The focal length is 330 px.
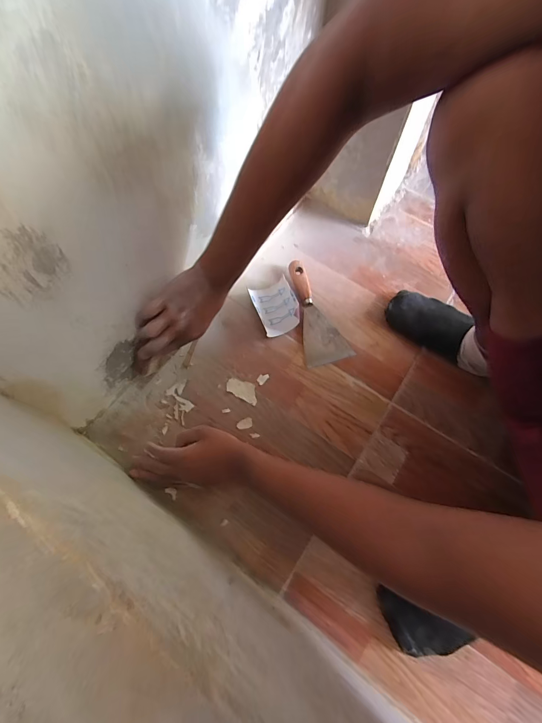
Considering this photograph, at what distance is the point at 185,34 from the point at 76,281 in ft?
0.797

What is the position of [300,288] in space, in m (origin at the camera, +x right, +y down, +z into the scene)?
(0.054, -0.135, 0.603)

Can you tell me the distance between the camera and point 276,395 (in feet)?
1.759

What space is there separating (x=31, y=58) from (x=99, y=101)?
52 mm

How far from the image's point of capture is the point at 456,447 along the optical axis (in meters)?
0.502

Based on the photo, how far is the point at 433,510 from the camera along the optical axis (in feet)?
0.891

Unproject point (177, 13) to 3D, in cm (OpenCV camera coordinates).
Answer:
(-7.8, -28.8, 27.1)

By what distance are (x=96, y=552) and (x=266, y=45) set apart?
1.662 feet

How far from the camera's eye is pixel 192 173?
1.278 feet

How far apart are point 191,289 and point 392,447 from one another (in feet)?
1.248

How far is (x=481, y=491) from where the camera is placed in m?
0.465

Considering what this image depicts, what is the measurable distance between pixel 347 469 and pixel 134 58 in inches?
20.32

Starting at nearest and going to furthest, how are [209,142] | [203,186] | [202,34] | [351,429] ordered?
[202,34]
[209,142]
[203,186]
[351,429]

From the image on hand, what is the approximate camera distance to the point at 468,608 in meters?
0.217

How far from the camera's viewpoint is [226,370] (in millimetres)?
548

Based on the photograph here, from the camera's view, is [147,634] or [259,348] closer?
[147,634]

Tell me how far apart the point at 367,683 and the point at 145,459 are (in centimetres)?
39.0

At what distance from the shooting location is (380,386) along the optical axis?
55.2 centimetres

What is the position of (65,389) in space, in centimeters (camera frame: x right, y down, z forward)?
(-26.1, 3.5, 41.5)

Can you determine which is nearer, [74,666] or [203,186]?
[74,666]

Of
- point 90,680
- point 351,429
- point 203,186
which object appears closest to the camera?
point 90,680

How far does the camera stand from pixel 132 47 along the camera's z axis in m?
0.257

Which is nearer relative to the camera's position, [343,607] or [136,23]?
[136,23]
